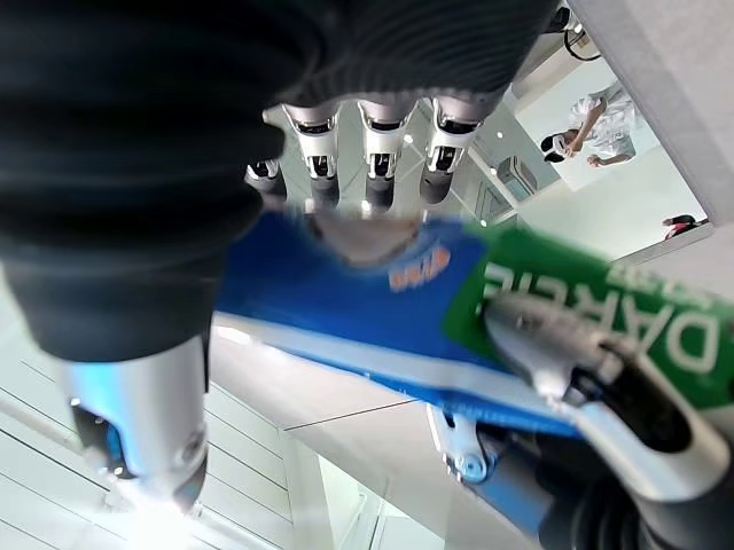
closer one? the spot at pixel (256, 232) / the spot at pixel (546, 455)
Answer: The spot at pixel (256, 232).
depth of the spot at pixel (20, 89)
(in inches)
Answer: 1.8 in.
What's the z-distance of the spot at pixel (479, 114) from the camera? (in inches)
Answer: 7.3 in.
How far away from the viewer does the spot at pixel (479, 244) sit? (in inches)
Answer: 5.3 in.
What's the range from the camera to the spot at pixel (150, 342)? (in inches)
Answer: 2.7 in.
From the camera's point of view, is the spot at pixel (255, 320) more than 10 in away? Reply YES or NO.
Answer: NO.
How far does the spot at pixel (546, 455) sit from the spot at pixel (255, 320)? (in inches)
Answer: 9.0 in.
